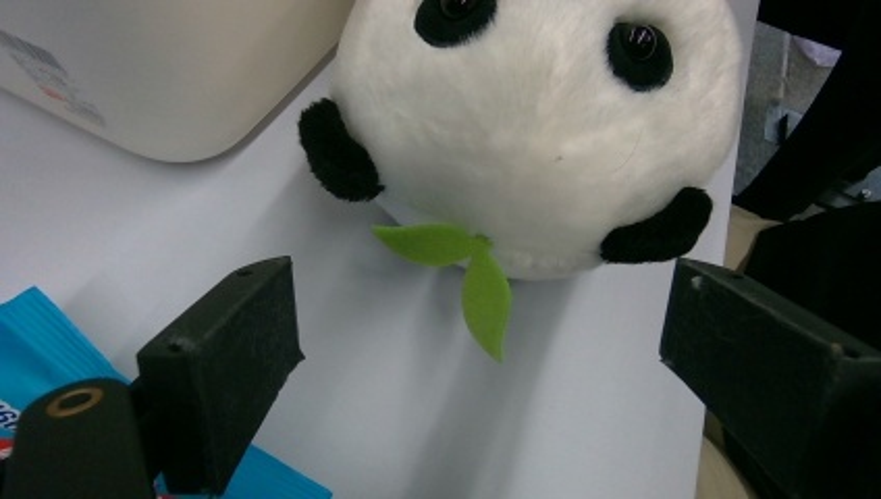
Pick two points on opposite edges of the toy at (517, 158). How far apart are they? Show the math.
Actual size ≈ 12.1 cm
Edge pixels: (308, 158), (722, 158)
Size in the image = 722 - 308 = 414 px
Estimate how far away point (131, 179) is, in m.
0.189
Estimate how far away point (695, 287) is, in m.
0.073
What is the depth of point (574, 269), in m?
0.147
